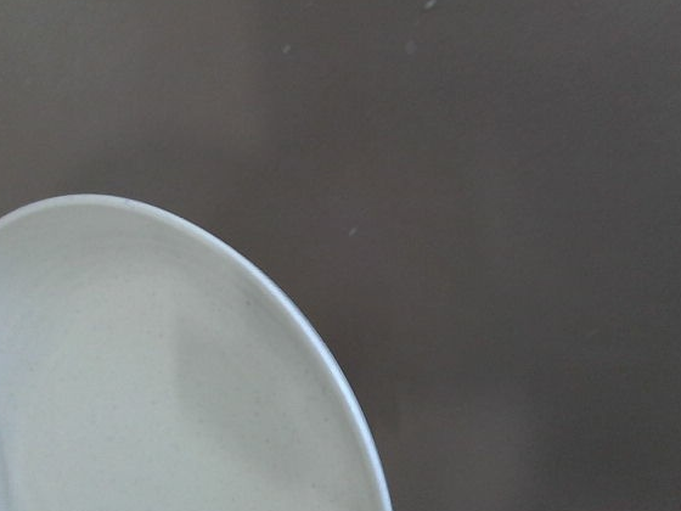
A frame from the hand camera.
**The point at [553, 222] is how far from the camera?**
I'd say 19.0 cm.

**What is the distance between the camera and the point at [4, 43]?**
About 28.6 cm.

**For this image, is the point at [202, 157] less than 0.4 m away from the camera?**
Yes.

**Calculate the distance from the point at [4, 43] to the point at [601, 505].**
About 33.7 cm.

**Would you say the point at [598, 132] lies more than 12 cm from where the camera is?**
Yes.

